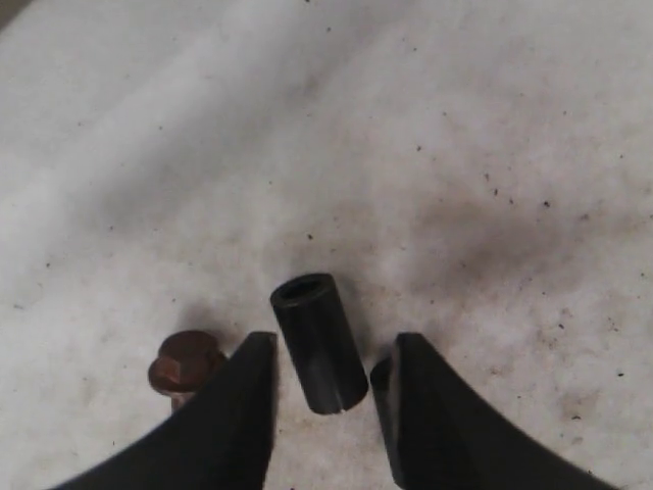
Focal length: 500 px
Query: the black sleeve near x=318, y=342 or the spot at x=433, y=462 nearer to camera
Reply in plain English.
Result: It's the spot at x=433, y=462.
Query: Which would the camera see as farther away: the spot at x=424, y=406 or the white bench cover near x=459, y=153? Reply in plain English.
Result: That's the white bench cover near x=459, y=153.
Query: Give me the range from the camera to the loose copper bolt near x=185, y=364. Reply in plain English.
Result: Maybe 12.8 cm.
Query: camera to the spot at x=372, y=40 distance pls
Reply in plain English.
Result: 12.5 cm.
